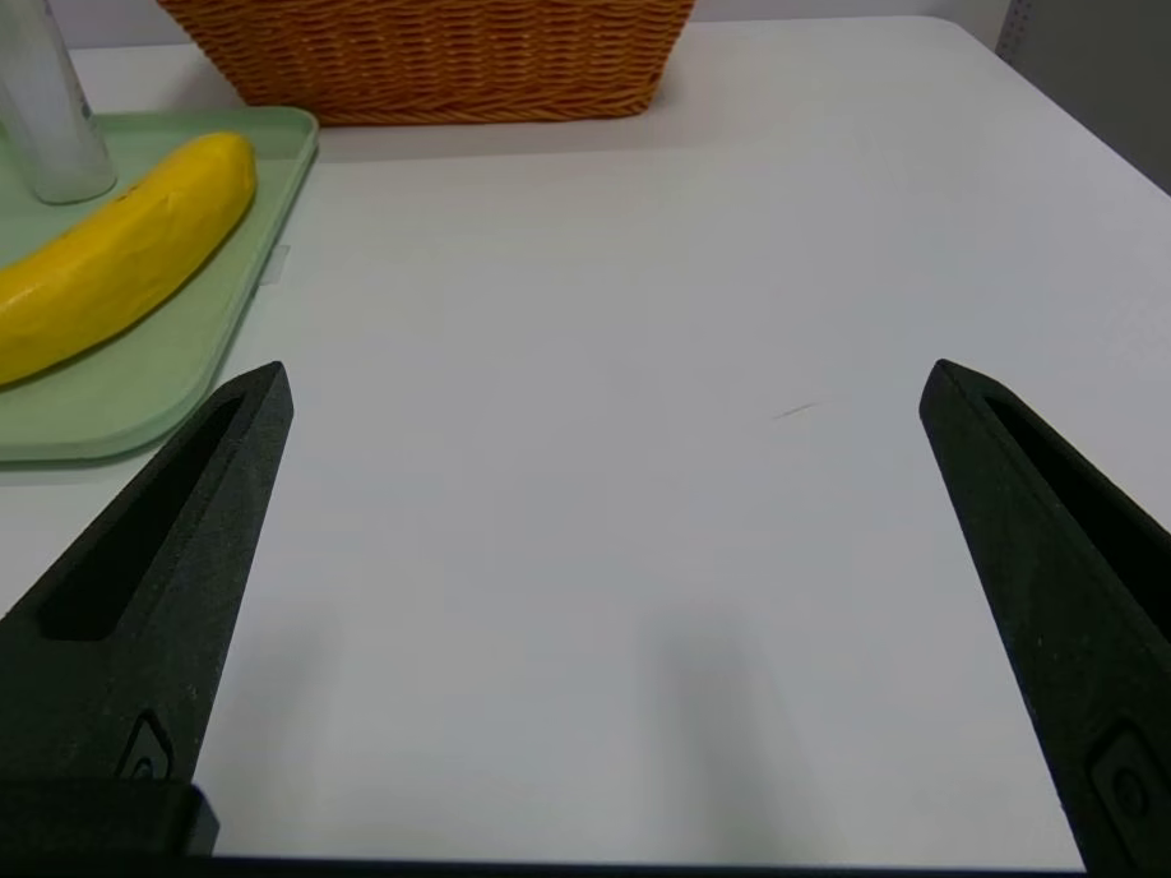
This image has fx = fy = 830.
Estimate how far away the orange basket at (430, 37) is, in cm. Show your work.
Real size ≈ 23.9 cm
Edges: (195, 42), (675, 42)
Size in the image = 675 − 195 = 480 px
Distance = focal length × real size ÷ size in the image = 830 × 23.9 ÷ 480 = 41.3 cm
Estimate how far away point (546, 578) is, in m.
0.225
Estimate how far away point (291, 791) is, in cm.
18.5
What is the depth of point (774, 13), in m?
0.562
